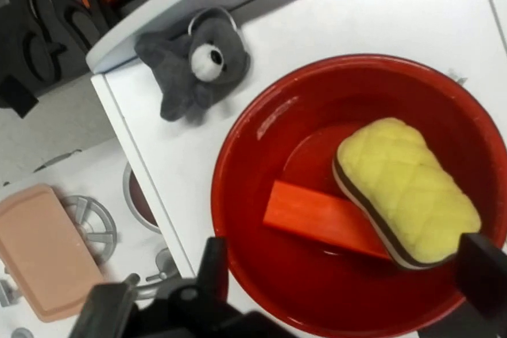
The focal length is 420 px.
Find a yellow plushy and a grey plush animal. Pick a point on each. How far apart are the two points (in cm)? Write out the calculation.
Yellow plushy: at (407, 184), depth ~ 22.2 cm
Grey plush animal: at (202, 62), depth ~ 23.3 cm
Gap in the image plane ~ 12.9 cm
Depth gap = 23.3 - 22.2 = 1.1 cm
Distance = sqrt(gap in the image plane**2 + depth gap**2) = sqrt(12.9**2 + 1.1**2) = 12.9 cm
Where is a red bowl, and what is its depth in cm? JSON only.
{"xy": [360, 313], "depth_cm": 25.2}
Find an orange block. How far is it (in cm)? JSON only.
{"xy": [320, 217], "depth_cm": 26.3}
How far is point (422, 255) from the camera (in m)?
0.218
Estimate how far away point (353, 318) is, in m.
0.248
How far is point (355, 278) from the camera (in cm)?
27.3
